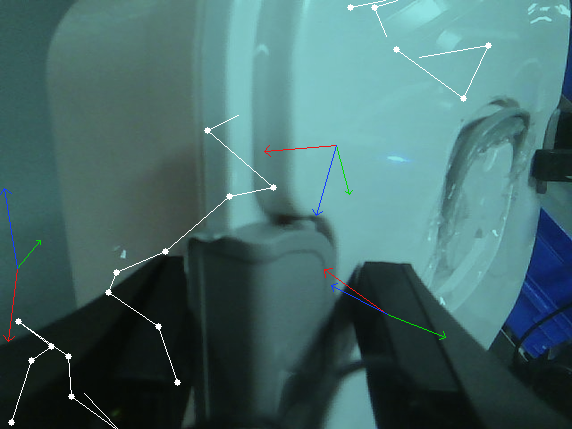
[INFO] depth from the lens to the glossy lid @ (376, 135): 11 cm
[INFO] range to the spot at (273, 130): 9 cm
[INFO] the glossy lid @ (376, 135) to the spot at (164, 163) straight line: 5 cm
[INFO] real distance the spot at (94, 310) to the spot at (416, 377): 6 cm
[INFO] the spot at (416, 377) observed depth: 7 cm
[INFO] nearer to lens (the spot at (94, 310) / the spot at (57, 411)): the spot at (57, 411)
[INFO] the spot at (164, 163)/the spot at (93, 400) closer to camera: the spot at (93, 400)
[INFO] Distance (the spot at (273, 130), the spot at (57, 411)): 6 cm
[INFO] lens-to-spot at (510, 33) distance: 18 cm
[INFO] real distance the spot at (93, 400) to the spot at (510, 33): 19 cm
